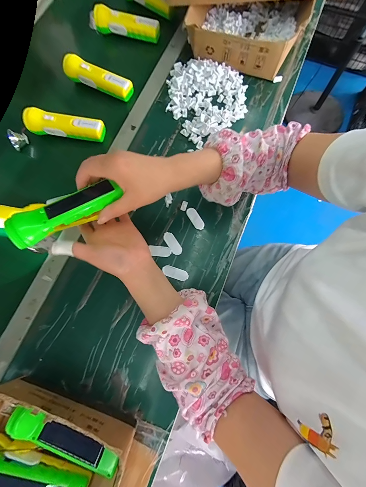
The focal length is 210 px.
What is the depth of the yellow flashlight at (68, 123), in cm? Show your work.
Endpoints: (21, 118), (105, 134)
Actual span ≈ 19.0 cm
Apparent span = √((105 − 21)² + (134 − 118)²) = 86 px
Depth = focal length × actual span / apparent span = 210 × 19.0 / 86 = 46.4 cm
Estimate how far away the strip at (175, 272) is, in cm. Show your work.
Endpoints: (161, 269), (188, 277)
Actual span ≈ 5.3 cm
Apparent span = √((188 − 161)² + (277 − 269)²) = 28 px
Depth = focal length × actual span / apparent span = 210 × 5.3 / 28 = 39.8 cm
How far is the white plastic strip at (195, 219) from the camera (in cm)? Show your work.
Endpoints: (188, 208), (202, 229)
Actual span ≈ 5.2 cm
Apparent span = √((202 − 188)² + (229 − 208)²) = 25 px
Depth = focal length × actual span / apparent span = 210 × 5.2 / 25 = 43.7 cm
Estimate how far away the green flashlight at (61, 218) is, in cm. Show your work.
Endpoints: (0, 227), (121, 196)
Actual span ≈ 17.0 cm
Apparent span = √((121 − 0)² + (227 − 196)²) = 125 px
Depth = focal length × actual span / apparent span = 210 × 17.0 / 125 = 28.6 cm
